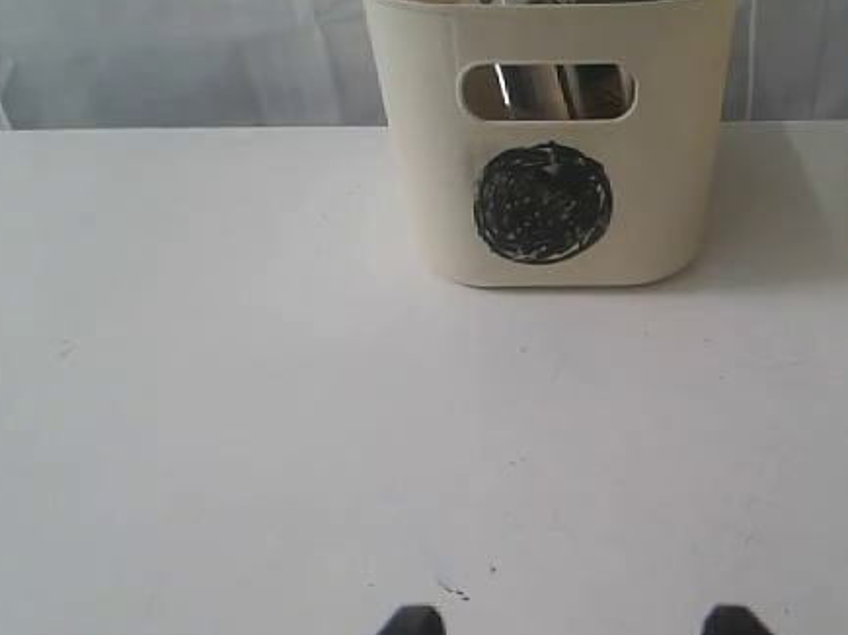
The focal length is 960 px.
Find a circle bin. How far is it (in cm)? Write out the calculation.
Location: (546, 141)
Opposite edges: (394, 141), (718, 141)
Span in the image = 718 − 394 = 324 px
Actual span ≈ 15.6 cm
Distance from the camera = focal length × actual span ÷ span in the image = 960 × 15.6 ÷ 324 = 46.2 cm
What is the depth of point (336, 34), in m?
0.721
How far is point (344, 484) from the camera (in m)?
0.381
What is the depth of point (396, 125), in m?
0.455
